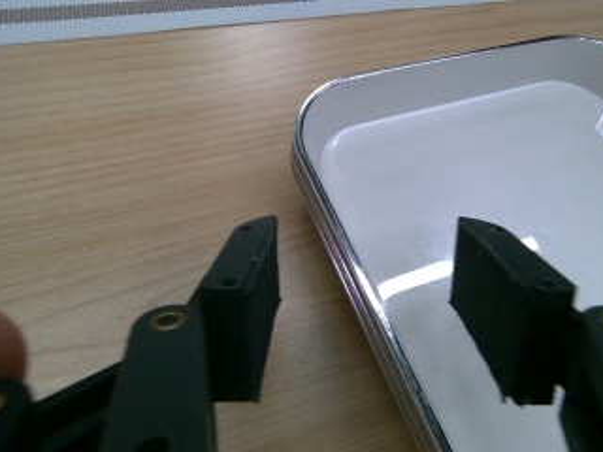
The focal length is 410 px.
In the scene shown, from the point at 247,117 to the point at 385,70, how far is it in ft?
0.19

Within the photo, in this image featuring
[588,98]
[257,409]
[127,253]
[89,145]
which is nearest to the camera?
[257,409]

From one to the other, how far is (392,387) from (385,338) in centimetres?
1.6

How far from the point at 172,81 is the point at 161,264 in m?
0.09

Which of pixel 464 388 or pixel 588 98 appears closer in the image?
pixel 464 388

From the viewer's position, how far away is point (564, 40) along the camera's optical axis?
0.555 ft

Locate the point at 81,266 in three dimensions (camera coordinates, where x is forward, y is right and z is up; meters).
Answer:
(0.133, -0.069, -0.013)

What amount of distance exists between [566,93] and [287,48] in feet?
0.44

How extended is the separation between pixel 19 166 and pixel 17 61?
58 millimetres

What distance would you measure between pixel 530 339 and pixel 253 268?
51 millimetres

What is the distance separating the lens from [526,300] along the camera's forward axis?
6.6cm

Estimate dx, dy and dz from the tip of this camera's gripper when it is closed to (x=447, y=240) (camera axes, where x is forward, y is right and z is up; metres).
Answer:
(0.031, 0.034, 0.002)

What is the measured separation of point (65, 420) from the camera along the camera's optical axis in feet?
0.21

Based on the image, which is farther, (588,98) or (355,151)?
(588,98)

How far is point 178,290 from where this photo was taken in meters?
0.13

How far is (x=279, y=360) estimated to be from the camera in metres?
0.12

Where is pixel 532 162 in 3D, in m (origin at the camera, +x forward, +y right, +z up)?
(0.164, 0.097, 0.026)

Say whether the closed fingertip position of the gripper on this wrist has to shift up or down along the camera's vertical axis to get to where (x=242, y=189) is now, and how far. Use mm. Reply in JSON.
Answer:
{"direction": "up", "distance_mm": 21}

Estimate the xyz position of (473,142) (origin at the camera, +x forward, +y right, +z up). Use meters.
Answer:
(0.167, 0.072, 0.035)

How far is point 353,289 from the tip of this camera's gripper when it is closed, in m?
0.01

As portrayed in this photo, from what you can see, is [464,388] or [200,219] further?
[200,219]

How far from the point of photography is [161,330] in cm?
6.7

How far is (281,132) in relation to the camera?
0.17 metres

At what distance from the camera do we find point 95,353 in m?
0.12

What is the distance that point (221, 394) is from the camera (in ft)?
0.25

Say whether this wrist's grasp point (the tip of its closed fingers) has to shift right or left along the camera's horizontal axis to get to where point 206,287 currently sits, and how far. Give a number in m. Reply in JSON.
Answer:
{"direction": "left", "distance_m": 0.035}

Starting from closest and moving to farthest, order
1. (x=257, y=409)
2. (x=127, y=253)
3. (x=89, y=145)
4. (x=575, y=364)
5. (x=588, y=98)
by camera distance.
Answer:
(x=575, y=364)
(x=257, y=409)
(x=127, y=253)
(x=89, y=145)
(x=588, y=98)
